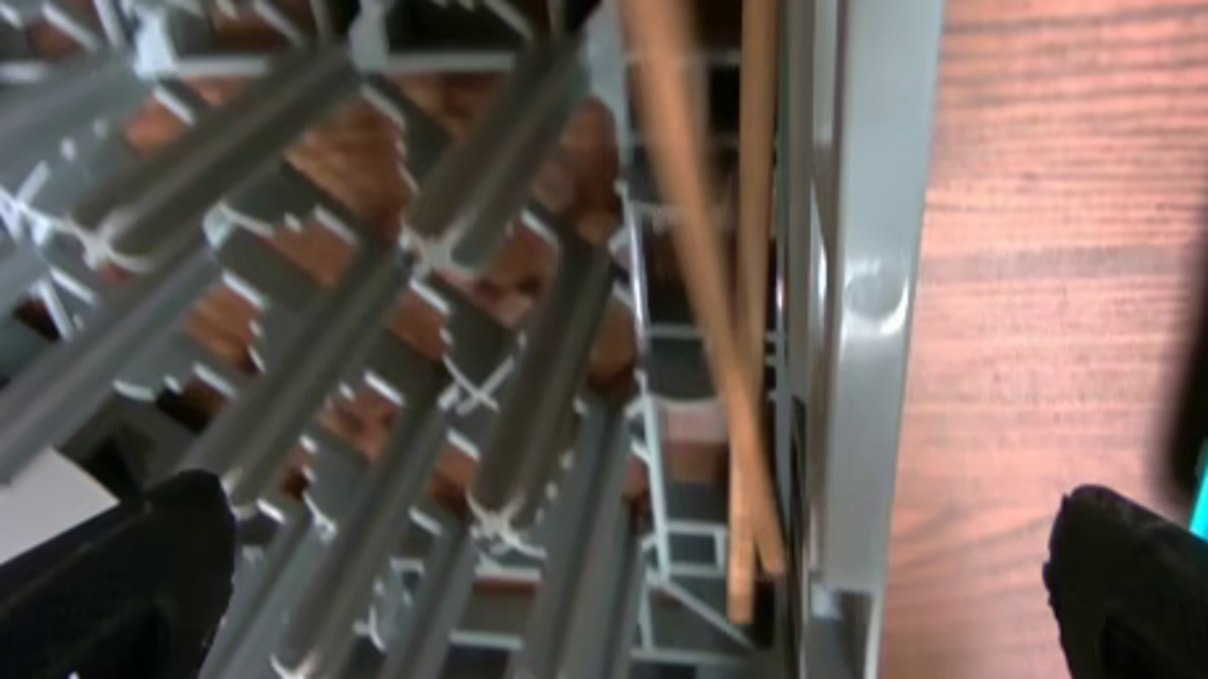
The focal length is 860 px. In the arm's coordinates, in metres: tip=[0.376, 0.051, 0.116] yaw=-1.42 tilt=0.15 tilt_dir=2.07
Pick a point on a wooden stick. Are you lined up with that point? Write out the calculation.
Wooden stick: pixel (756, 67)
Going straight down, the gripper lands at: (711, 140)
Gap right in the picture ≈ 0.008 m
Gap up in the picture ≈ 0.019 m
Picture right, in the arm's axes = (cos(yaw), sin(yaw)) = (cos(-1.42), sin(-1.42)) = (0.150, -0.989)
Picture up, in the arm's axes = (-sin(yaw), cos(yaw)) = (0.989, 0.150)
Move = gap right · picture right + gap up · picture up = 0.008 · (0.150, -0.989) + 0.019 · (0.989, 0.150) = (0.020, -0.005) m
Goal = tip + move = (0.376, 0.051) + (0.020, -0.005) = (0.396, 0.046) m
Distance to move = √(0.020² + (-0.005)²) = 0.021 m
Lined up (within 0.02 m)? 0.021 ≥ 0.02, so no
